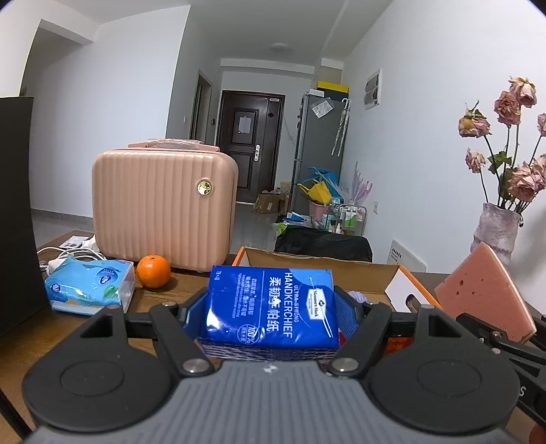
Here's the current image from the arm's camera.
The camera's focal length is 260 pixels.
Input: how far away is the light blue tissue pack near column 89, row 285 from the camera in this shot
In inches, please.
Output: 11.8 inches
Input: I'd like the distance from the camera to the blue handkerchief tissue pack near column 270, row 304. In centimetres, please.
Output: 12.8 centimetres
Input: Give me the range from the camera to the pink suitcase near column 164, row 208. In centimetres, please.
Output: 44.8 centimetres
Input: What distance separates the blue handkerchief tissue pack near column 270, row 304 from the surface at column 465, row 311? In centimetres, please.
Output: 18.0 centimetres
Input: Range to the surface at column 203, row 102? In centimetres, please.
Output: 359.5 centimetres
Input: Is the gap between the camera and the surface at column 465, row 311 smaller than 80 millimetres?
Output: Nope
